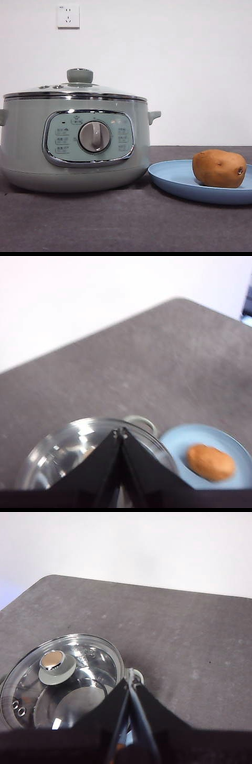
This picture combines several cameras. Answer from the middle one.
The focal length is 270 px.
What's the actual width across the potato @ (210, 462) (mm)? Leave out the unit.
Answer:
60
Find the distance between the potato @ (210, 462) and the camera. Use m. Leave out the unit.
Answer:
0.528
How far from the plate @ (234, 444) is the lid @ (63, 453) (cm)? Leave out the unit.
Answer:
36.8
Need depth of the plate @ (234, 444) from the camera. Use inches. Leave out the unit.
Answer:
23.7
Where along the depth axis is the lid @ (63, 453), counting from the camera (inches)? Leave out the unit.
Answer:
18.9
